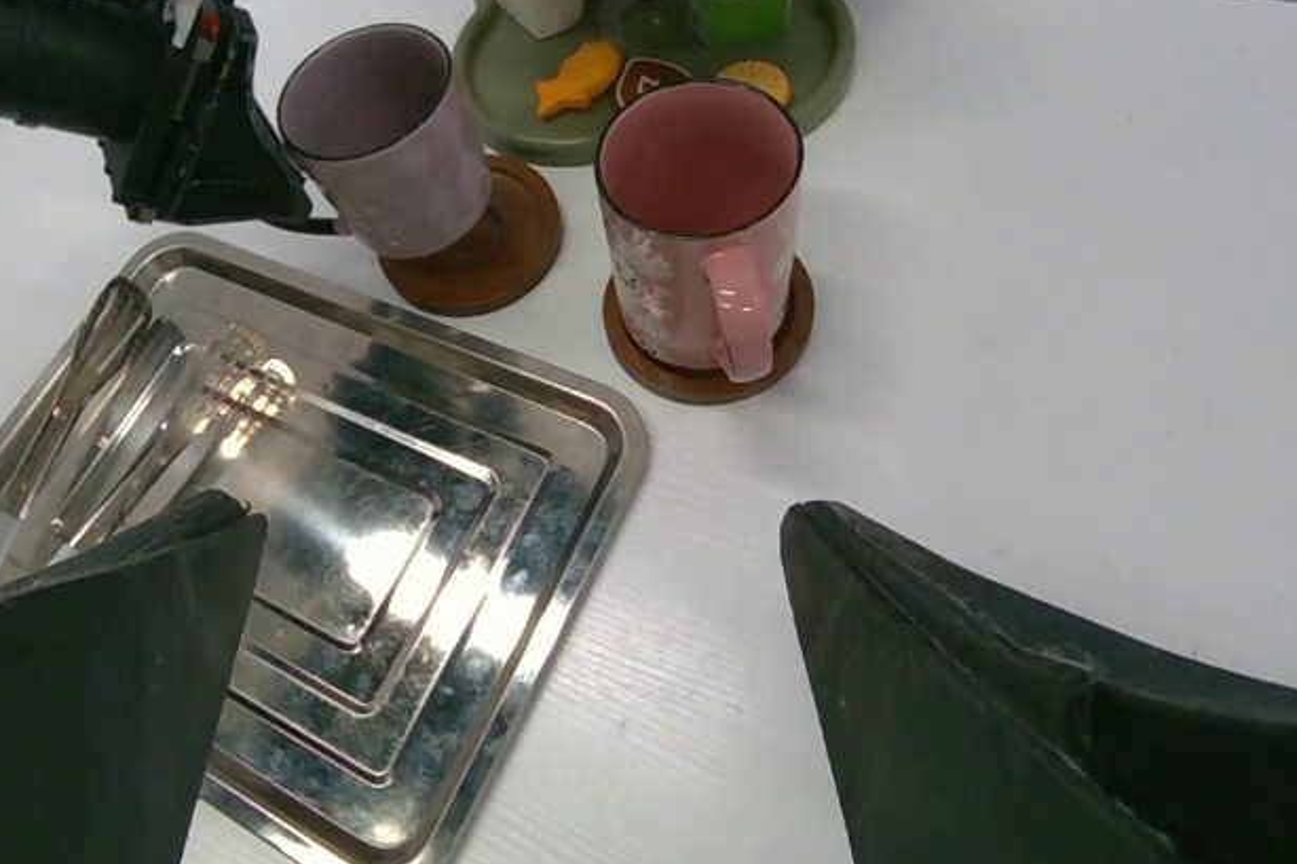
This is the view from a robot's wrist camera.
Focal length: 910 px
**Question:** Suppose the image were accidentally flipped horizontally. Would the mauve mug at (374, 121) then show up to the right or left of the pink mug at (700, 148)?
**Answer:** right

**Question:** With the photo rotated by one half turn, is the mauve mug at (374, 121) to the right or left of the pink mug at (700, 148)?
**Answer:** right

**Question:** Is a leftward sweep from the image centre the one that risks meeting the tray at (438, 461)?
**Answer:** yes

**Question:** Viewed in portrait after a clockwise quarter-turn, does the tray at (438, 461) lie toward the top or bottom?
**Answer:** top

